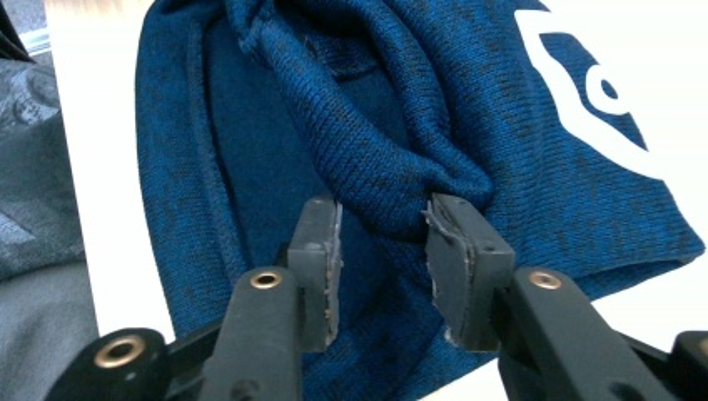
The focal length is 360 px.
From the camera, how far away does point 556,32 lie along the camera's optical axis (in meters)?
0.14

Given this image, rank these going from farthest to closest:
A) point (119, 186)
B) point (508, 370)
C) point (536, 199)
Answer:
point (119, 186) → point (536, 199) → point (508, 370)

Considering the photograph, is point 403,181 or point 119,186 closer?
point 403,181

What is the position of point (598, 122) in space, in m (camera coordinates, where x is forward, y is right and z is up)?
(0.128, 0.087, 0.028)

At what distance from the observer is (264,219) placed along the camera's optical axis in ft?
0.48

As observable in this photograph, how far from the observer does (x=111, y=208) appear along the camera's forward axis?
0.16m

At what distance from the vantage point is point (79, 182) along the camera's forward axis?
0.534 ft

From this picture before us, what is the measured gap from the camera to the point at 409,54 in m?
0.11

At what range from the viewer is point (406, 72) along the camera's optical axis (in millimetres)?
112

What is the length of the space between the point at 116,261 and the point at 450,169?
136 mm

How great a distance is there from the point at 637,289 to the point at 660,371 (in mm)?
98

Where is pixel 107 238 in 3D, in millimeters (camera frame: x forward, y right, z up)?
(152, -103, -16)

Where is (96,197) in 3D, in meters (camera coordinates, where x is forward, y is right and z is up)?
(0.160, -0.114, 0.001)

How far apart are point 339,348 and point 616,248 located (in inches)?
3.48

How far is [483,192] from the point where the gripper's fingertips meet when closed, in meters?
0.03

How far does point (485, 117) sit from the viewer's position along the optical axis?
0.361 feet

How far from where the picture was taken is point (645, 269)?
0.344 ft

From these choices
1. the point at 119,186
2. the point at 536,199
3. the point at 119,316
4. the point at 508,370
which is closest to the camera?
the point at 508,370

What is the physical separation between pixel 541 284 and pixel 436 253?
2.7 centimetres

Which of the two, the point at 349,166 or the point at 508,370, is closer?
the point at 508,370

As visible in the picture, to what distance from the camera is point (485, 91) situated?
116mm

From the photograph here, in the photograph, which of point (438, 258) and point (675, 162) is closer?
point (438, 258)

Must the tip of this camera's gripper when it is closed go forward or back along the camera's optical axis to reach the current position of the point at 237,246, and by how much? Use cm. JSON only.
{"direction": "forward", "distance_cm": 2.4}

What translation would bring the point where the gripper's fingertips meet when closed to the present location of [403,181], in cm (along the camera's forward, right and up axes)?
(-1.7, 0.4, 1.1)

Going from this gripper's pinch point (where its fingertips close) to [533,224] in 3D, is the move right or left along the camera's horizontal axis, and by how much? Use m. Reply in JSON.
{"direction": "right", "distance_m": 0.042}

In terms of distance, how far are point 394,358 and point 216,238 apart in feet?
0.25

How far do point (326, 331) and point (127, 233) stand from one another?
0.393 feet
